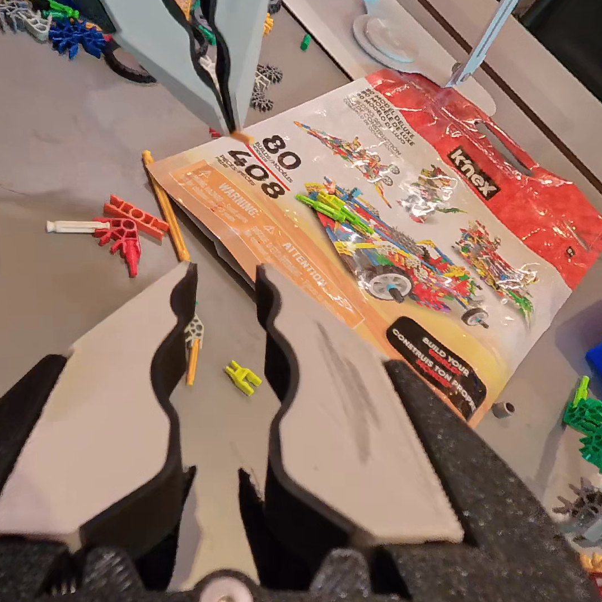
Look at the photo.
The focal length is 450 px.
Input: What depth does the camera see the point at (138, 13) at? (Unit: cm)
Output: It's about 15.1 cm away.
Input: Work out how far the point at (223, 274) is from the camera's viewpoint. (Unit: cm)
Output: I'd say 26.6 cm.
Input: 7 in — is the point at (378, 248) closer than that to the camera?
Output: No
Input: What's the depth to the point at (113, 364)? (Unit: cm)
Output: Close to 8.7 cm.
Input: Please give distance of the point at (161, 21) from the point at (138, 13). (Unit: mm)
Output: About 8 mm.
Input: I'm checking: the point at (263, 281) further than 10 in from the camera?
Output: No
